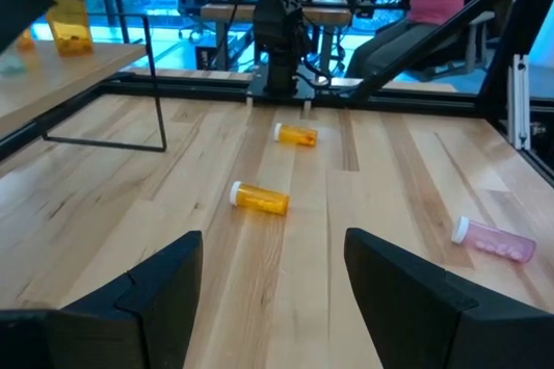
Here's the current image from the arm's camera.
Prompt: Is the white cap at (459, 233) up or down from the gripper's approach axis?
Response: down

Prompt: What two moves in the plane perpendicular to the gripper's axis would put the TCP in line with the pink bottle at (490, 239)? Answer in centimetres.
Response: 22.5 right / 10.1 down

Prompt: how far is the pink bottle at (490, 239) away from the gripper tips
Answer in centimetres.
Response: 30.9

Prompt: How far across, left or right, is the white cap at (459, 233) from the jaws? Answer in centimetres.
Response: 20.2 right

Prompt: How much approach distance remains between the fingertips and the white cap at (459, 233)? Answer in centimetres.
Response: 19.6

